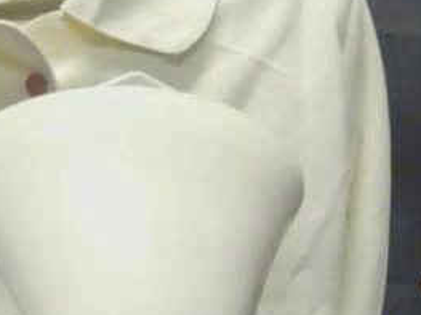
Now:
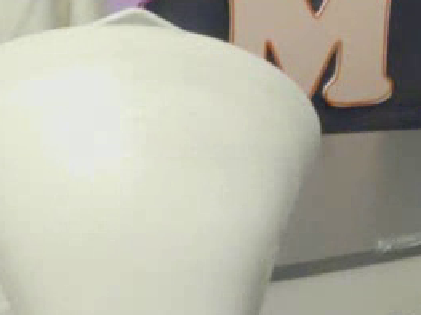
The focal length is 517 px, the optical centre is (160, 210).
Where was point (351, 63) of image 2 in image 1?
out of view
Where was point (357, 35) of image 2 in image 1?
out of view
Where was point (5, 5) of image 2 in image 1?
[294, 218]
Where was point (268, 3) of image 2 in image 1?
out of view
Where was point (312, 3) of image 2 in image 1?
out of view
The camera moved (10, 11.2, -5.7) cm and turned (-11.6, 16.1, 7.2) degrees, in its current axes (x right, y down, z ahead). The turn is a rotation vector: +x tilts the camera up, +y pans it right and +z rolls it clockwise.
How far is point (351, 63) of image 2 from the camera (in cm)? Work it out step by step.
In image 1: out of view, so can't triangulate
Depth by eye ≈ 75.6 cm
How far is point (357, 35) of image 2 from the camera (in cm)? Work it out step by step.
In image 1: out of view, so can't triangulate
Depth by eye ≈ 73.6 cm
